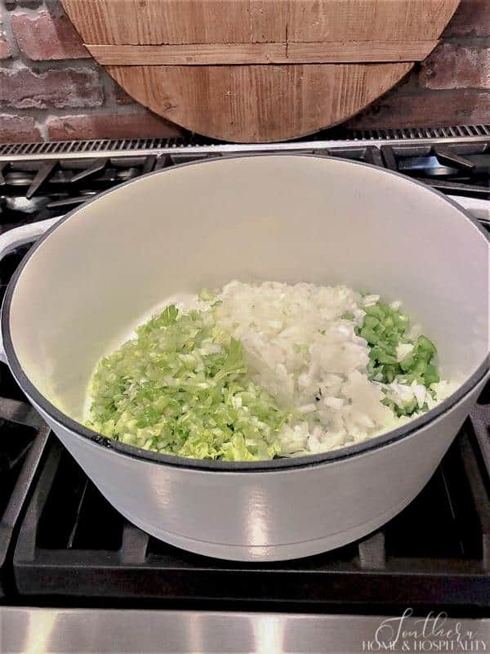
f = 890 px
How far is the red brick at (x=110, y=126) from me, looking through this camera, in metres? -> ~1.086 metres.
